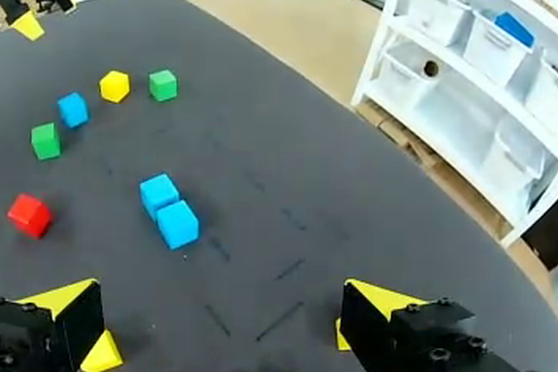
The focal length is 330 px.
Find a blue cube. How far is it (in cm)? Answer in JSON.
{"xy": [177, 219], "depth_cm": 30.1}
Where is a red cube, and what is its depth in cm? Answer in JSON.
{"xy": [29, 215], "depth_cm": 28.4}
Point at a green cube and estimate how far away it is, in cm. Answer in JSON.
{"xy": [163, 81], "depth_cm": 44.3}
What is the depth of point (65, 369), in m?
0.07
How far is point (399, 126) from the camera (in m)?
1.58
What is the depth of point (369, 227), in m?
0.35
